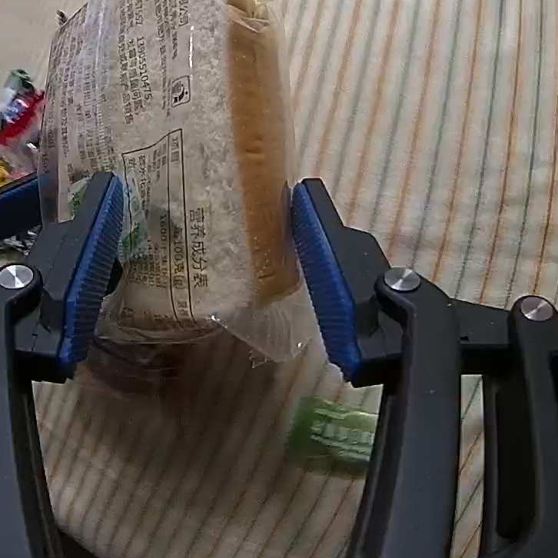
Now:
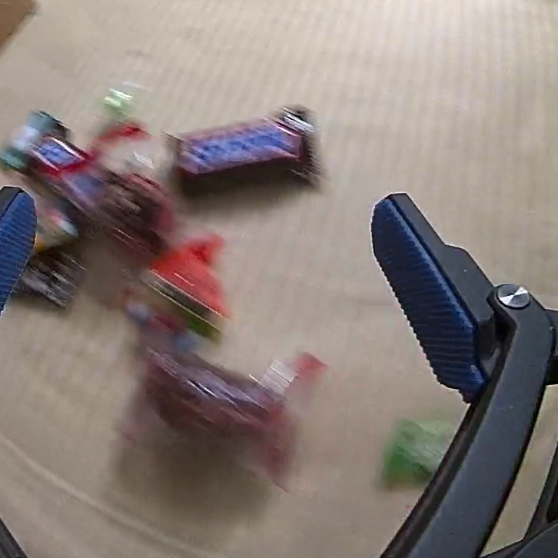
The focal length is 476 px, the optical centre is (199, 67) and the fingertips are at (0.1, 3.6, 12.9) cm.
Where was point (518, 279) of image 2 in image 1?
[480, 239]
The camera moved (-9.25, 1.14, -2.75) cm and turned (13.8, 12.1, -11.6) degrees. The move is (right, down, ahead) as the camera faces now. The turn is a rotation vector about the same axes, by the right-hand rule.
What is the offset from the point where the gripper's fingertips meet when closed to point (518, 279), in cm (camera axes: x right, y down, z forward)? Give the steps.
Match in image 1: (480, 239)
Lens distortion: too large to triangulate
Depth ≈ 15.9 cm
Right of the camera ≈ 14.1 cm
Down from the camera ≈ 9.4 cm
From the fingertips = (right, down, depth) − fingertips = (14.1, 9.4, 15.9) − (0.1, 3.6, 12.9) = (14.0, 5.8, 3.0) cm
Between the fingers? no
